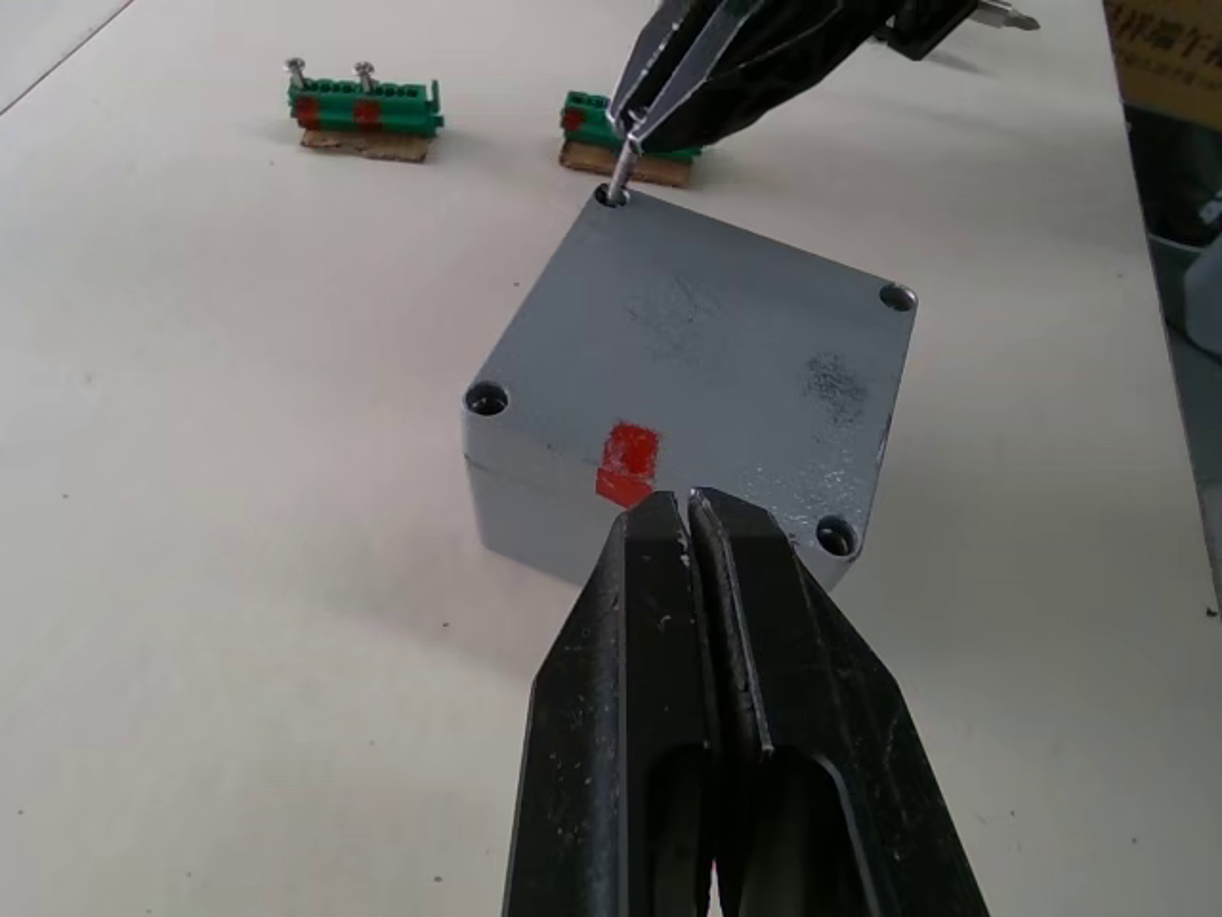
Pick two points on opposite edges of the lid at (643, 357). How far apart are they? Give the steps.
Physical span ≈ 7.4 cm
Opposite edges: (511, 319), (887, 429)
Span in pixels = √((887 − 511)² + (429 − 319)²) = 392 px
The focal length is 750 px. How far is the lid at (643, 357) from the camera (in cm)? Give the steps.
Distance = focal length × physical span / span in pixels = 750 × 7.4 / 392 = 14.2 cm
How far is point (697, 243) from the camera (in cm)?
16.2
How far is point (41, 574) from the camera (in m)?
0.167
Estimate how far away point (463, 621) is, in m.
0.172
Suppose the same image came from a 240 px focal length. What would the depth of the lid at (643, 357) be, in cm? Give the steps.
Distance = focal length × physical span / span in pixels = 240 × 7.4 / 392 = 4.5 cm
